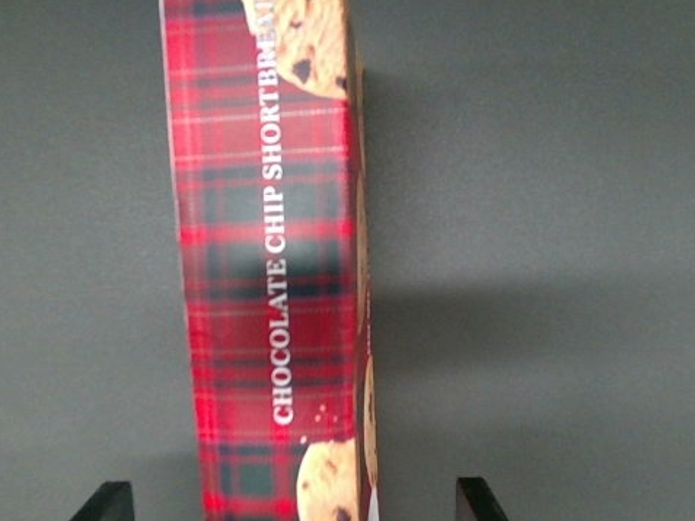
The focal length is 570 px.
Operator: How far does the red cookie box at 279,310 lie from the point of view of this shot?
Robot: About 12.3 cm.
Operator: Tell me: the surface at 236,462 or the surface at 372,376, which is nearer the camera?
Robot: The surface at 236,462.
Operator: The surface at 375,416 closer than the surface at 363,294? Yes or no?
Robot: No.
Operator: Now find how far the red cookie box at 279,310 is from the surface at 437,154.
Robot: About 11.3 cm.
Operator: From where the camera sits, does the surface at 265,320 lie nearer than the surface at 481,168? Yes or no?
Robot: Yes.
